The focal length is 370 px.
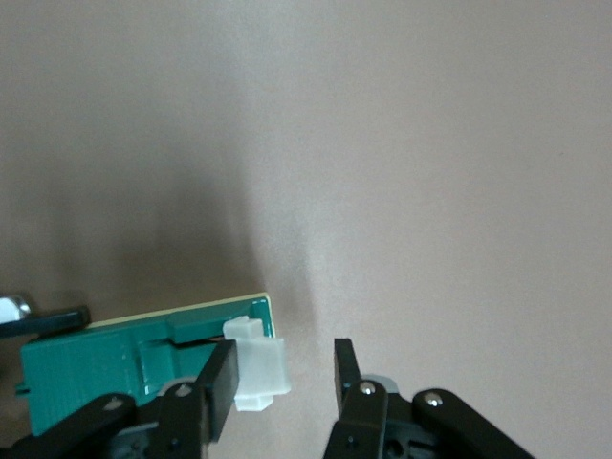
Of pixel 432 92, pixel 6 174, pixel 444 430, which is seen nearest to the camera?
pixel 444 430

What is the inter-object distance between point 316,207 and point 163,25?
0.140 meters

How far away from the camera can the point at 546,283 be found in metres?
0.255

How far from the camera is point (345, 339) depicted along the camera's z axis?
0.156m

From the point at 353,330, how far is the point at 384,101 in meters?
0.147

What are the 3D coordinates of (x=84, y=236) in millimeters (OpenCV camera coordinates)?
(-125, 3, 206)

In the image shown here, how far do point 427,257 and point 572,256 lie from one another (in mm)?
110

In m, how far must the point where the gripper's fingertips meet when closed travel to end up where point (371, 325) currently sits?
0.086

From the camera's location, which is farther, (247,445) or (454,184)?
(454,184)

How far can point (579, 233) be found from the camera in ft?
0.854

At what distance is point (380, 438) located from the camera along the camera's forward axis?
0.087 metres

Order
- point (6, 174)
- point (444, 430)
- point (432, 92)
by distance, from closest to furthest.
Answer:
point (444, 430), point (6, 174), point (432, 92)

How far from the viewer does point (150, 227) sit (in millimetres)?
212

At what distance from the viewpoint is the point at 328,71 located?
0.231 m

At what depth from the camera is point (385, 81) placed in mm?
238

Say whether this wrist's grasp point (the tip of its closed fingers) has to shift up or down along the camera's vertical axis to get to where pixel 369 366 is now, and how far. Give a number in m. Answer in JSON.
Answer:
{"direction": "down", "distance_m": 0.026}

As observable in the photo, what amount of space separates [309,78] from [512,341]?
0.220 m

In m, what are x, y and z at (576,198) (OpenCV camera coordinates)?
(0.190, -0.023, 0.260)

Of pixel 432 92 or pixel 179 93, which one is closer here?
pixel 179 93

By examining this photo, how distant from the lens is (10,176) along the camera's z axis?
0.200m

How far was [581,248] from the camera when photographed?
0.260 metres

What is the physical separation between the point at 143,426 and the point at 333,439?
0.057 m

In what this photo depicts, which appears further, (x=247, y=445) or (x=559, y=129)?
(x=559, y=129)

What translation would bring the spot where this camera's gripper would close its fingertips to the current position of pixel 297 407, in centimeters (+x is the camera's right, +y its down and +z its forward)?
(0.4, 4.8, 6.1)

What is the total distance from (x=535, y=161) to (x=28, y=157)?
31.7 centimetres

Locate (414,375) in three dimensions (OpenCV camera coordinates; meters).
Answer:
(0.068, 0.093, 0.238)

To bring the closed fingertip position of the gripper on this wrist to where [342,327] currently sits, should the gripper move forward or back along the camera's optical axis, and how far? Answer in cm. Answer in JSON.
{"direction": "forward", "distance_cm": 6.6}
